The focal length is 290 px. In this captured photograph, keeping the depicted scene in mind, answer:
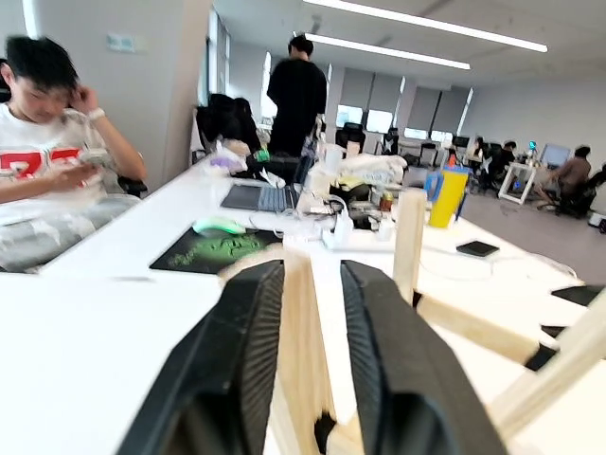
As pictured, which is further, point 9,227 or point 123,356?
point 9,227

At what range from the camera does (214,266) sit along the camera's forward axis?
0.570 meters

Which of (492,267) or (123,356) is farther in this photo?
(492,267)

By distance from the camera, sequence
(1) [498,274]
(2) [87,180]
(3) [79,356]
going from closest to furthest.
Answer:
(3) [79,356], (1) [498,274], (2) [87,180]

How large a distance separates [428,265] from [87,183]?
4.211 feet

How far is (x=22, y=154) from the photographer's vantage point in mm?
1011

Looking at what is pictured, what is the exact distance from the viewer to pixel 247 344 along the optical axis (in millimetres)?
60

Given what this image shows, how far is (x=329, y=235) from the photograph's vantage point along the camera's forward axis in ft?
2.445

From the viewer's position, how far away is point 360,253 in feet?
2.359

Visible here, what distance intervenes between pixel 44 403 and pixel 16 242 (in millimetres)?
665

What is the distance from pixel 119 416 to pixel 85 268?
1.111 ft

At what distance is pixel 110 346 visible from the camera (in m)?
0.354

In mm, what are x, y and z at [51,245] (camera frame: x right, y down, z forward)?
(-658, -10, 731)

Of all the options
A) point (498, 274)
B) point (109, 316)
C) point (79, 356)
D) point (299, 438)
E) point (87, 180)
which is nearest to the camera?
point (299, 438)

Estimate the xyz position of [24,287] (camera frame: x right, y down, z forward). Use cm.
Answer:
(-43.3, 5.9, 43.2)

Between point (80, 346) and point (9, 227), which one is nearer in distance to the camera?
point (80, 346)

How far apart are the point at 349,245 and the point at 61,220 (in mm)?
771

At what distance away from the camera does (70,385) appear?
11.76 inches

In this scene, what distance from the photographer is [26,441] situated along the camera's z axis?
0.793 feet

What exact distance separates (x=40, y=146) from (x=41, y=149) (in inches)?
0.47

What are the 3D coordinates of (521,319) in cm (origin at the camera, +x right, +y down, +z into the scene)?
(38.9, 13.0, 52.7)

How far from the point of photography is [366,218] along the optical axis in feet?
2.808

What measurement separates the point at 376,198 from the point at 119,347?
3.409ft
